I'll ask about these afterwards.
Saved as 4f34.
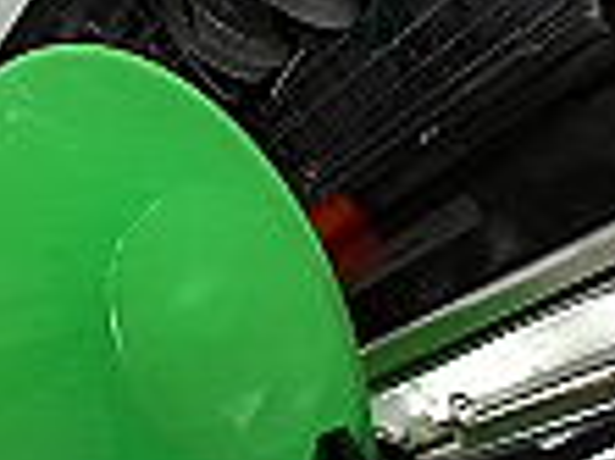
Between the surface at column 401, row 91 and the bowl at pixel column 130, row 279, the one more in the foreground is the bowl at pixel column 130, row 279.
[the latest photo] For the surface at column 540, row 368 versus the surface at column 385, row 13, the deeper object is the surface at column 385, row 13.
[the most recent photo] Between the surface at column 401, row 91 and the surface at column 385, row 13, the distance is 116 mm.
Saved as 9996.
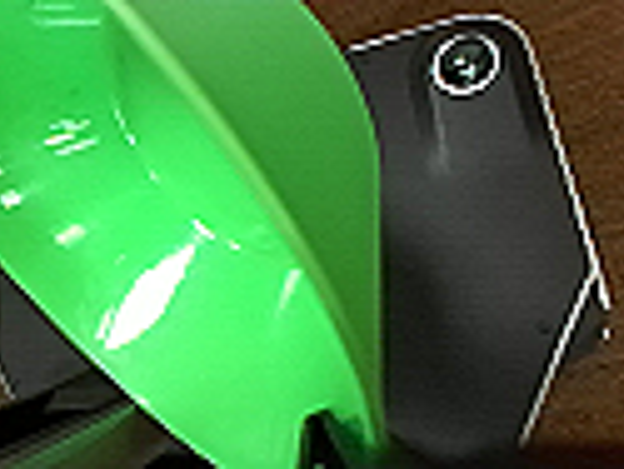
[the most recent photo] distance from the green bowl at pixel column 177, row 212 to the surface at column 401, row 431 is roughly 294 mm
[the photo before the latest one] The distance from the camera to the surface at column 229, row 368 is 178 mm.
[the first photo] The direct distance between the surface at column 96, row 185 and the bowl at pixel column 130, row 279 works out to 41 mm.
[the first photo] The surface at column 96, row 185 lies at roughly 178 mm from the camera.
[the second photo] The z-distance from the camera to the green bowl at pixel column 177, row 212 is 194 mm.
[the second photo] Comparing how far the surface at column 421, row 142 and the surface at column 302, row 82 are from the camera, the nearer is the surface at column 302, row 82.
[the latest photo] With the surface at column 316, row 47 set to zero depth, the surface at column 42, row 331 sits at 410 mm.
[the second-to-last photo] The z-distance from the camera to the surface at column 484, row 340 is 208 mm.
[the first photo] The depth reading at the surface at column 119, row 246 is 195 mm.
